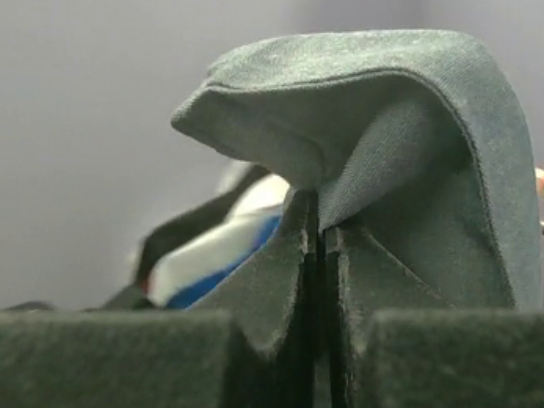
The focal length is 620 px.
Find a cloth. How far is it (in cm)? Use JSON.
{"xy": [398, 124], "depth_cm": 11.1}
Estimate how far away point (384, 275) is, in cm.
9.1
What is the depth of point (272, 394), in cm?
5.2
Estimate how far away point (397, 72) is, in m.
0.108
